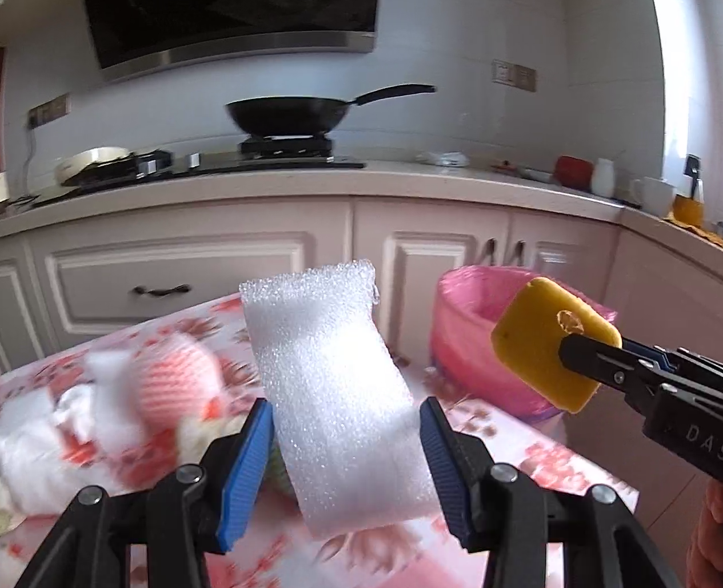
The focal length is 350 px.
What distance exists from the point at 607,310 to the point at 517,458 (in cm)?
25.6

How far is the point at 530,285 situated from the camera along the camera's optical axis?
0.172 m

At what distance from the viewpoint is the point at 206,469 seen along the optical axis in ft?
0.246

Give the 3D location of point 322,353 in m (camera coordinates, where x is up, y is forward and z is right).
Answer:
(-0.022, 0.128, -0.014)

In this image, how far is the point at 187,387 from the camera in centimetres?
25.4

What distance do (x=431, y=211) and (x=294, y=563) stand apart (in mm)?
546

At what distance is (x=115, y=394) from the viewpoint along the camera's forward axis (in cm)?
27.0

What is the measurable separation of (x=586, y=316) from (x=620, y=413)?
729 millimetres

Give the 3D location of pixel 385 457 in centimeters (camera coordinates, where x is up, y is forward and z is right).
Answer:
(-5.7, 11.5, 0.9)

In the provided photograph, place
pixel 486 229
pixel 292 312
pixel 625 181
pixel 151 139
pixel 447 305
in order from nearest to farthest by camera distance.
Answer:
pixel 292 312 → pixel 447 305 → pixel 486 229 → pixel 625 181 → pixel 151 139

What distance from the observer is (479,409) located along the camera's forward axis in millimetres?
338

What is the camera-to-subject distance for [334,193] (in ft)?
1.786

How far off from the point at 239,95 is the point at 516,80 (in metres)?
0.933

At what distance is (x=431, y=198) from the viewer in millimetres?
579

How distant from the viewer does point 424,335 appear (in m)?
0.699

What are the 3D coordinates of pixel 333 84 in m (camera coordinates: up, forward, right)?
(0.660, 0.969, -0.081)

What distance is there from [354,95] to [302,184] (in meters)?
0.649

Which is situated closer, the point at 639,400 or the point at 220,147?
the point at 639,400

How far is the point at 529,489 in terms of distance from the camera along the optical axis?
2.60 inches

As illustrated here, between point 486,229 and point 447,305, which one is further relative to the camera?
point 486,229

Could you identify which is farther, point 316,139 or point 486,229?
point 316,139

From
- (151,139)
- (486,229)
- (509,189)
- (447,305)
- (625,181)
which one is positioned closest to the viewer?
(447,305)

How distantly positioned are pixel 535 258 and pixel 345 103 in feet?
1.700
